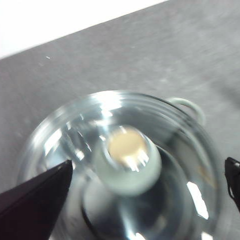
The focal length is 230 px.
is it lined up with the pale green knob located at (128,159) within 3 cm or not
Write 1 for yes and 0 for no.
0
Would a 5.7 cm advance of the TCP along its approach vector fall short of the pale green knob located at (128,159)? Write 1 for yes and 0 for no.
1
